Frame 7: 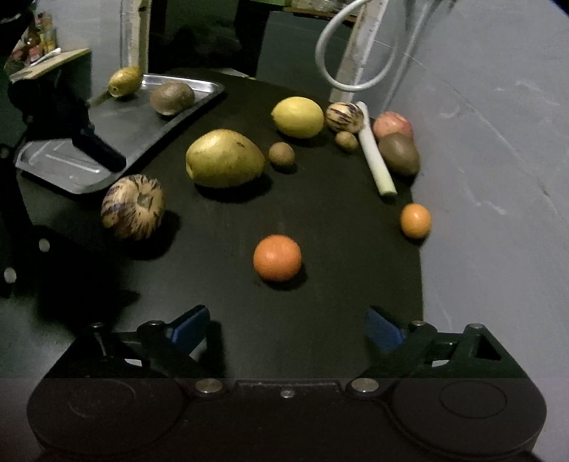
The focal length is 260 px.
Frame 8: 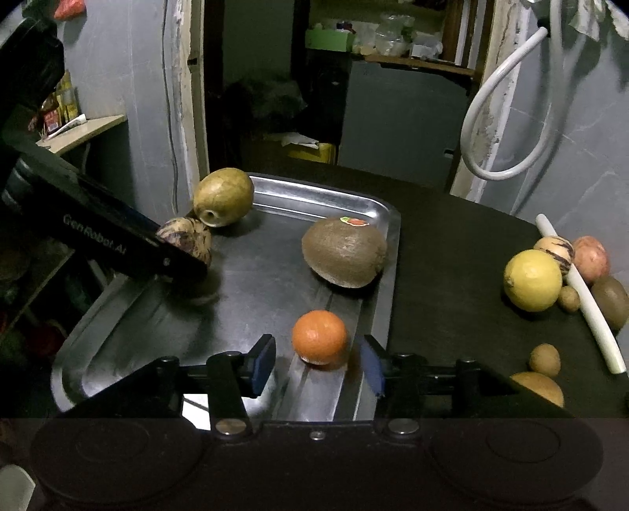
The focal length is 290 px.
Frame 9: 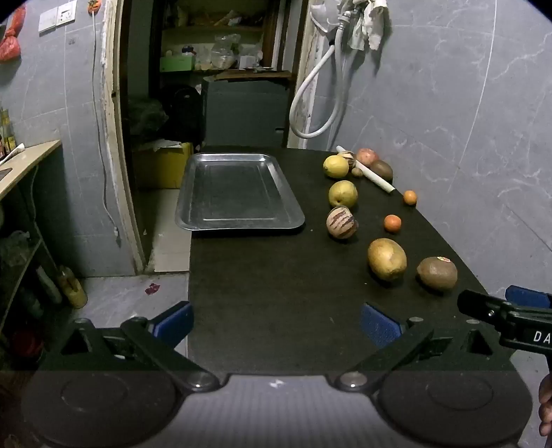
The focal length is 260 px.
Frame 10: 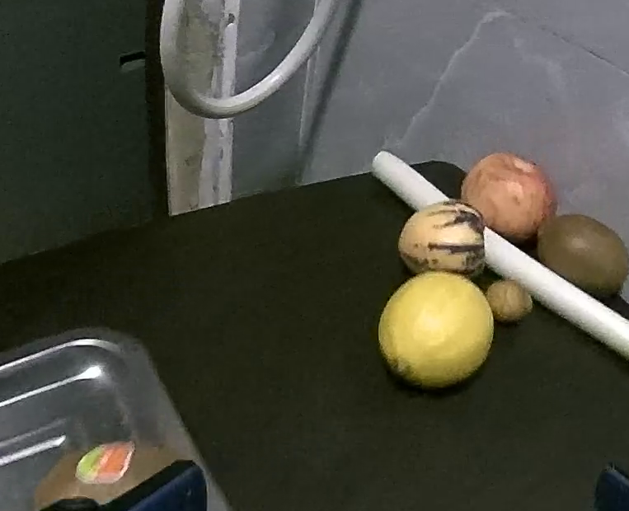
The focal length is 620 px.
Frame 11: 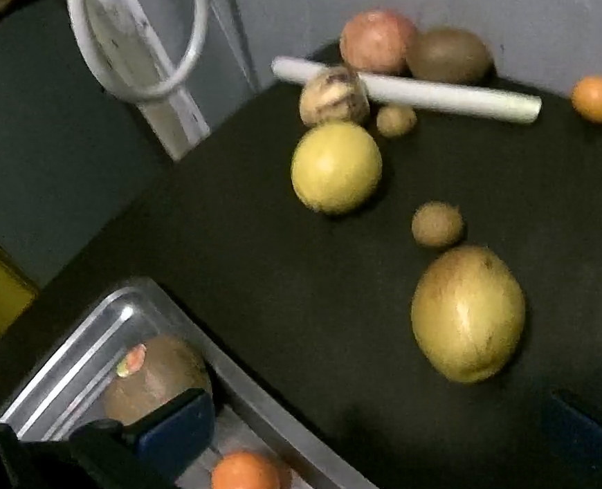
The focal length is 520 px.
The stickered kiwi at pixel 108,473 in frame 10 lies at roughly 20.1 centimetres from the camera.
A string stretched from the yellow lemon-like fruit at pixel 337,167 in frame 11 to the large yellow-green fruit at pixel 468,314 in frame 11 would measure 13.3 centimetres.
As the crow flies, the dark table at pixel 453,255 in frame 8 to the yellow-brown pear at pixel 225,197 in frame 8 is 22.0 centimetres.
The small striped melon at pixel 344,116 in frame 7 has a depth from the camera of 32.5 centimetres.
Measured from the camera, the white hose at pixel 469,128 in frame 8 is 40.0 centimetres away.
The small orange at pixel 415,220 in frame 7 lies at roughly 23.7 centimetres from the camera.
